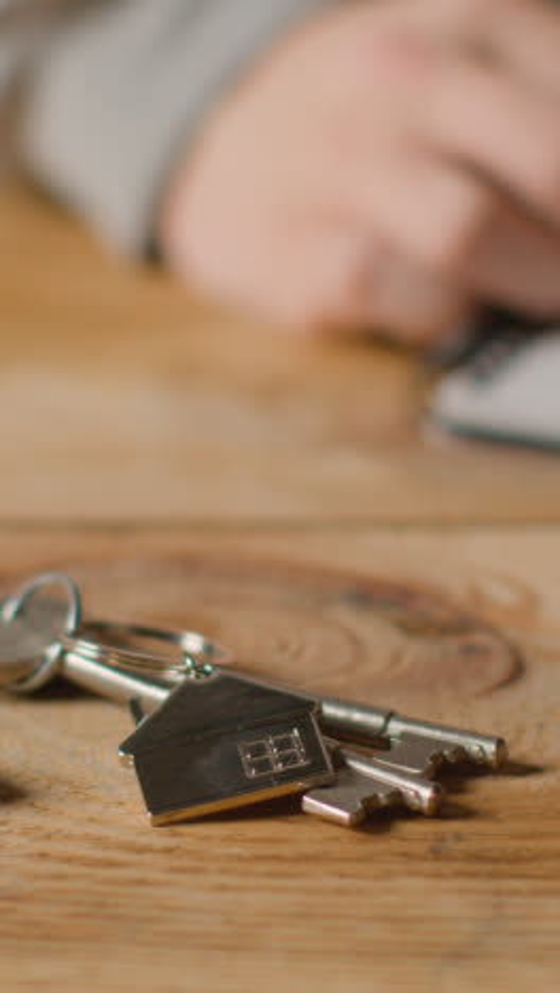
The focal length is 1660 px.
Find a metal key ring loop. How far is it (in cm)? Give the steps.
Pixel: (145, 660)
Endpoints: (62, 639), (232, 658)
Apparent size = sqrt((232 - 62)**2 + (658 - 639)**2) = 171 px
Physical size ~ 3.0 cm
Depth = focal length * physical size / apparent size = 1660 * 3.0 / 171 = 29.1 cm
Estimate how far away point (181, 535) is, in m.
0.354
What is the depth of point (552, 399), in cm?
39.2
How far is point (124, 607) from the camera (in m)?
0.323
